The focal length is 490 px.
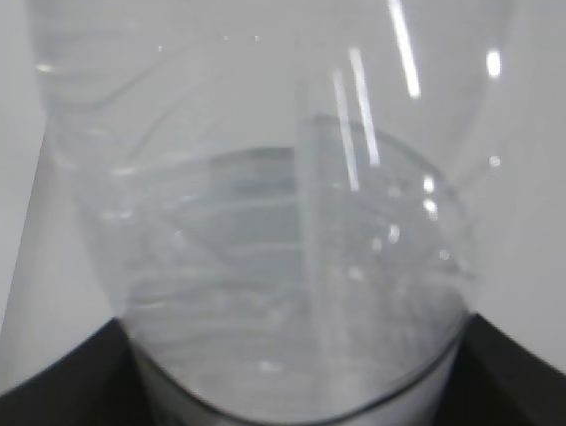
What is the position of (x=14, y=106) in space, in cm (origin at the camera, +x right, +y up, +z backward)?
(-20.8, 8.3, -38.6)

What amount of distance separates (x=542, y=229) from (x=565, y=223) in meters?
0.012

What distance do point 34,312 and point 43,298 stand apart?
0.014 m

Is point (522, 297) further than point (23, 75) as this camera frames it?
No

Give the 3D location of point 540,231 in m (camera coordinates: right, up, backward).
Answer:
(0.141, -0.010, -0.267)

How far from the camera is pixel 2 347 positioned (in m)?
0.369

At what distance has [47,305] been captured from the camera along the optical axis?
417 mm

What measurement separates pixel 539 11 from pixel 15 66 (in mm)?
378

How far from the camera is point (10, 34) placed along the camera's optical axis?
384 millimetres

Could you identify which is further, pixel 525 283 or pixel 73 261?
pixel 73 261

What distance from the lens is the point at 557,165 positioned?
10.65 inches

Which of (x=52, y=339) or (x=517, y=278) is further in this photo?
(x=52, y=339)

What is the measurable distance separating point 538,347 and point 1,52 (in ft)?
1.346

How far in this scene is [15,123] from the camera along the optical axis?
0.387 m

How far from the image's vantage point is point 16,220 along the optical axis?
0.386 meters

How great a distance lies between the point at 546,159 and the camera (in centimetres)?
27.4

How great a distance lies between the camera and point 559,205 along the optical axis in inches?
10.45

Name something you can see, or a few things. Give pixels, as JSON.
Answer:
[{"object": "clear bottle", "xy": [276, 92]}]
